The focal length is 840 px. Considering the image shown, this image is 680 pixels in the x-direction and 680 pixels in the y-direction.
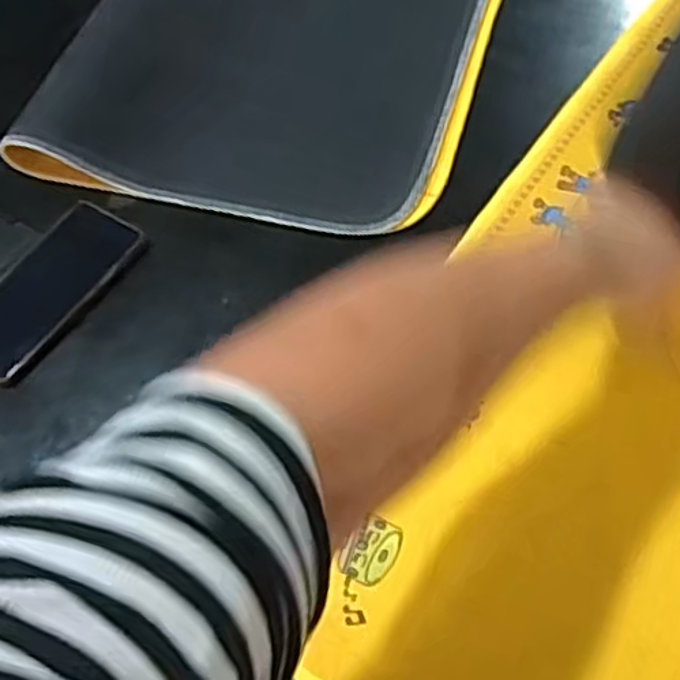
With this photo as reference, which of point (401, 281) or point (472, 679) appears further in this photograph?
point (472, 679)

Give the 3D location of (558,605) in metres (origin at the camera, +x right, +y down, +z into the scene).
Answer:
(0.135, 0.162, 0.517)

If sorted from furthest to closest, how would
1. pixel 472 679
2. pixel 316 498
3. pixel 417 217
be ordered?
pixel 417 217
pixel 472 679
pixel 316 498

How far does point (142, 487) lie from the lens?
27.3cm

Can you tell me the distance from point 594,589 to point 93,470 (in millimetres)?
359

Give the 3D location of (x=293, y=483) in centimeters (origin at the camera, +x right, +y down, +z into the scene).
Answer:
(-1.5, 5.0, 30.1)

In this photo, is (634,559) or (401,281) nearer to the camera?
(401,281)

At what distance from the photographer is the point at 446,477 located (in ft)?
1.84

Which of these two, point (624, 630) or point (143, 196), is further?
point (143, 196)

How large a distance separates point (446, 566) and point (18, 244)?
46.0 centimetres

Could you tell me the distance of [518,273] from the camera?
378 millimetres

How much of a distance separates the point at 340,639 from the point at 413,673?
4.7 centimetres

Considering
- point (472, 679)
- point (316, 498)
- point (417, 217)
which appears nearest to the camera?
point (316, 498)

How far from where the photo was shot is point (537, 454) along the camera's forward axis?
562 millimetres

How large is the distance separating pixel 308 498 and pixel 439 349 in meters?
0.09

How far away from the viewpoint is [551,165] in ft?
2.23

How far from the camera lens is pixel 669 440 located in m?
0.55

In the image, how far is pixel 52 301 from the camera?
70.6 centimetres

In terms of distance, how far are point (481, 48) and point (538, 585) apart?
0.53 metres

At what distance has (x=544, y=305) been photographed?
394 millimetres

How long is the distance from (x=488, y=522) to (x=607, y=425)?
106 mm

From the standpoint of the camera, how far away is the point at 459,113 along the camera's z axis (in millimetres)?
769

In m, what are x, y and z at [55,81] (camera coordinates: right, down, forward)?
(-0.256, -0.236, 0.769)
